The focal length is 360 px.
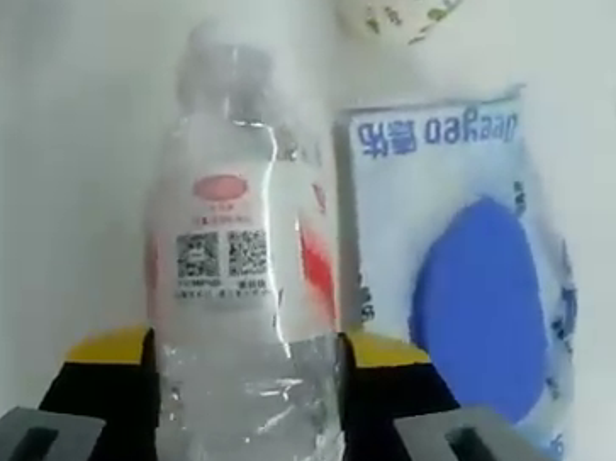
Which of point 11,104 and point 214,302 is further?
point 11,104

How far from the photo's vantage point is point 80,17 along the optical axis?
0.467 feet

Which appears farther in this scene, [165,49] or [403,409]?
[165,49]

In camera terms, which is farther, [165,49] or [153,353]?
[165,49]

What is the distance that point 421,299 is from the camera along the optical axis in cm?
14.3

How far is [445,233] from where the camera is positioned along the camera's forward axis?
0.497 ft

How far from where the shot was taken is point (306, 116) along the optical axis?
15.7 centimetres

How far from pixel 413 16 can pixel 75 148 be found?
0.166 meters

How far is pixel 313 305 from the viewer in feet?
0.302

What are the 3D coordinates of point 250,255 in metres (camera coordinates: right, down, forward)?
(-0.014, 0.006, 0.088)

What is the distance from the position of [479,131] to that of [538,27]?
15.9cm

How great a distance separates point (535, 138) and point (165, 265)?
0.190m

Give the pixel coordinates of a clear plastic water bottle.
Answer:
(241, 287)

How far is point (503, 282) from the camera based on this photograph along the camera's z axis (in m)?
0.150

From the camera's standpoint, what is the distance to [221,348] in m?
0.082

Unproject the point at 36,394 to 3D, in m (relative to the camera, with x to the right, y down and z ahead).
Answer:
(-0.114, 0.080, 0.115)

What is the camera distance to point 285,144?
10.2 cm

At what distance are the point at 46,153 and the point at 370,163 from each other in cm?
14.7
